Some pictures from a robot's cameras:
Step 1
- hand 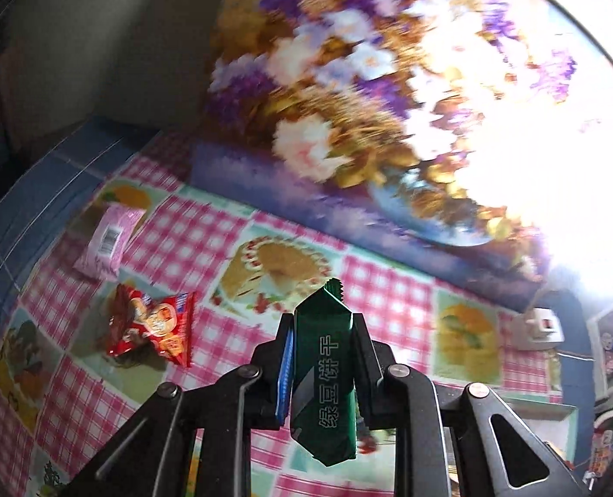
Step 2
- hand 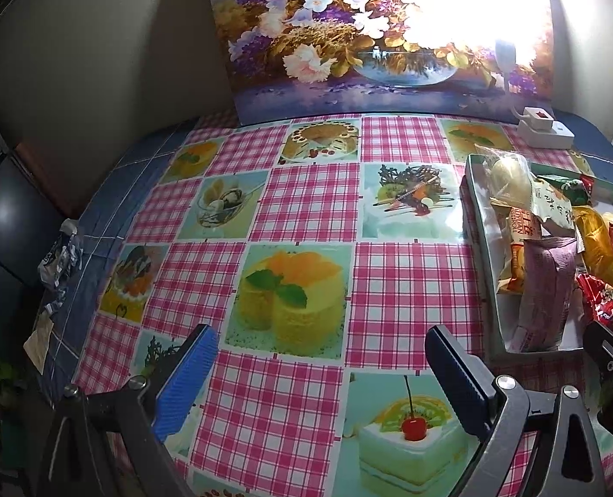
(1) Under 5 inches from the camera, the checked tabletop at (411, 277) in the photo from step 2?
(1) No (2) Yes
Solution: 1
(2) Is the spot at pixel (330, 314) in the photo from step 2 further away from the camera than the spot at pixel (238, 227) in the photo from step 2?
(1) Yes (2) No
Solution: 2
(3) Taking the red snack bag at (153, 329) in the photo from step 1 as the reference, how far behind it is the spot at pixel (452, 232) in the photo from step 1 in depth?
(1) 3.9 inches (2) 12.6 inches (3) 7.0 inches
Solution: 1
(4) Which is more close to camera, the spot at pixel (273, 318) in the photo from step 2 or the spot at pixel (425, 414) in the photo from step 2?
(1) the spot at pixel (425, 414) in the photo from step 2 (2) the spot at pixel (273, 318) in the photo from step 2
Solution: 1
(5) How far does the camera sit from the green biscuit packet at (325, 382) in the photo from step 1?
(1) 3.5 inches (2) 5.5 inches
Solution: 1
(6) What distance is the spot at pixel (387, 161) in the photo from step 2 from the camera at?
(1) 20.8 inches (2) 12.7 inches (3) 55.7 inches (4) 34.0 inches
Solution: 2
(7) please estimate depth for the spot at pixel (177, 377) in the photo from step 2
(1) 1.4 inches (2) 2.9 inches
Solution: 2
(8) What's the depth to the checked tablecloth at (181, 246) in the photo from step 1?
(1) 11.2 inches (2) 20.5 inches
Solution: 1
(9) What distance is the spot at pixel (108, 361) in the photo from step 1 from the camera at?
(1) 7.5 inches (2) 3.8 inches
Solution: 1
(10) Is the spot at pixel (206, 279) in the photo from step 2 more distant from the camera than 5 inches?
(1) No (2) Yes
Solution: 2
